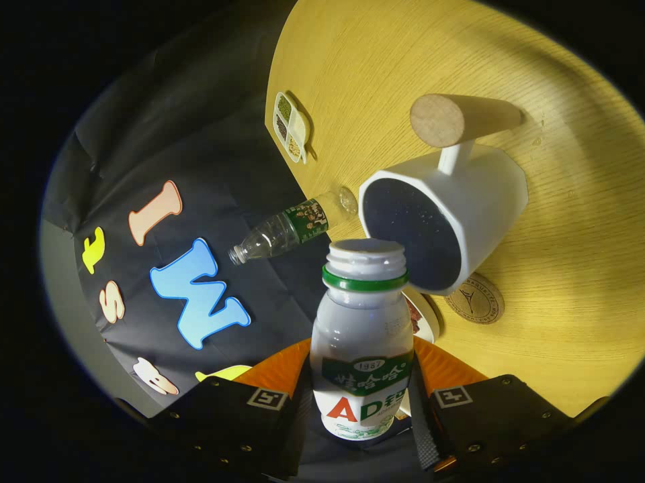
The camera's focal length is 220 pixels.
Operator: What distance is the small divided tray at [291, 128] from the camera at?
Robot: Around 41.1 cm.
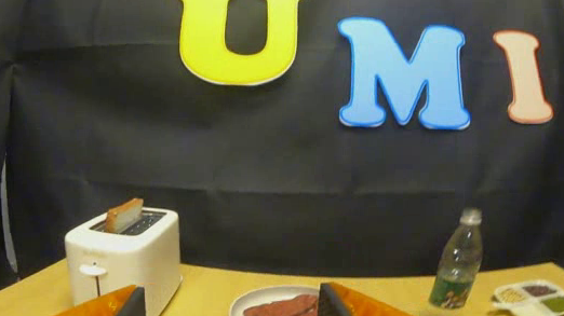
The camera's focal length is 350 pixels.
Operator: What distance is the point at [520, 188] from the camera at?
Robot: Around 80.2 cm.
